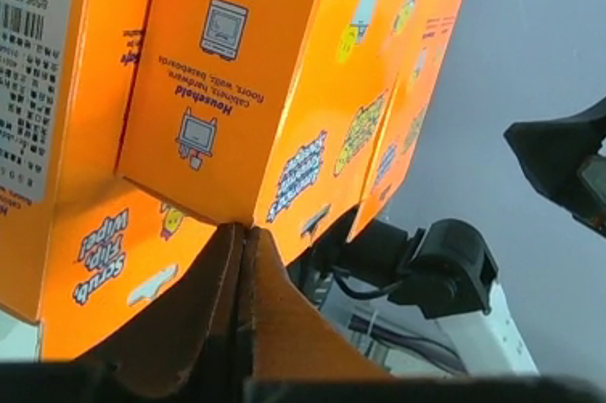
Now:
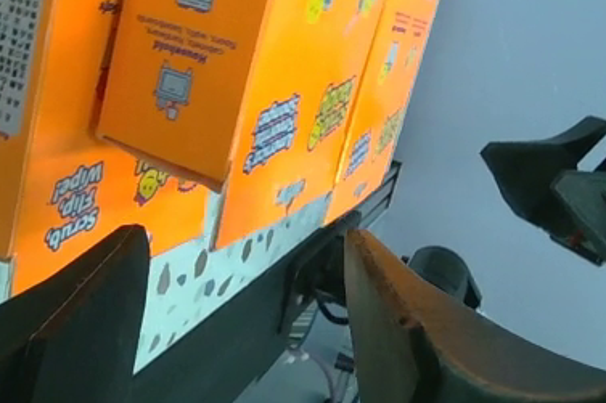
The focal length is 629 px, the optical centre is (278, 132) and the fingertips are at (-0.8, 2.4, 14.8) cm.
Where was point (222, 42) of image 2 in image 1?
[249, 94]
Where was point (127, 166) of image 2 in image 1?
[152, 208]
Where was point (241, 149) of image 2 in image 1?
[266, 201]
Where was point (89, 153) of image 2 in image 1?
[113, 203]
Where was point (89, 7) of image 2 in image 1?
[110, 62]
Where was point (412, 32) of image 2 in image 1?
[440, 32]
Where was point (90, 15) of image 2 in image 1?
[112, 69]
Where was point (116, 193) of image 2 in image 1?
[142, 235]
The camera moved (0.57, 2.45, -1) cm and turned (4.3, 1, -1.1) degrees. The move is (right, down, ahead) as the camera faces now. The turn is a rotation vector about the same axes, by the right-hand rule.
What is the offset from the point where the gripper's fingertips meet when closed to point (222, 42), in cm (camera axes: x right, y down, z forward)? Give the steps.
Match in image 1: (249, 94)
Lens distortion: small
Without the rotation = (249, 94) rotated by (-4.3, -1, 1.1) degrees = (238, 141)
Shift in y = 141 - 42 = 99 px
Pixels from centre = 141 - 132 = 9 px
Depth = (focal length × move down - pixels from centre × move ahead) / shift = (629 × 2.45 - 9 × (-1)) / 99 = (1541.05 - (-9)) / 99 = 1550.05 / 99 = 15.7 cm
Right of the camera = (x - centre x) × depth / focal length = (222 - 278) × 15.7 / 629 = -1.4 cm
Down from the camera = (y - centre y) × depth / focal length = (42 - 132) × 15.7 / 629 = -2.2 cm
Offset = (right, down, depth) - fingertips = (-1.4, -2.2, 15.7) - (-0.8, 2.4, 14.8) = (-0.6, -4.6, 0.9) cm
Is that point where the fingertips would close? no
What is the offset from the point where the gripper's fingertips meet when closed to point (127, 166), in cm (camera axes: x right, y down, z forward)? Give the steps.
Match in image 1: (152, 208)
Lens distortion: small
Without the rotation = (152, 208) rotated by (-4.3, -1, 1.1) degrees = (137, 254)
Shift in y = 254 - 166 = 88 px
Pixels from centre = 254 - 132 = 122 px
Depth = (focal length × move down - pixels from centre × move ahead) / shift = (629 × 2.45 - 122 × (-1)) / 88 = (1541.05 - (-122)) / 88 = 1663.05 / 88 = 18.9 cm
Right of the camera = (x - centre x) × depth / focal length = (127 - 278) × 18.9 / 629 = -4.5 cm
Down from the camera = (y - centre y) × depth / focal length = (166 - 132) × 18.9 / 629 = 1.0 cm
Offset = (right, down, depth) - fingertips = (-4.5, 1.0, 18.9) - (-0.8, 2.4, 14.8) = (-3.7, -1.4, 4.1) cm
Is that point where the fingertips would close? no
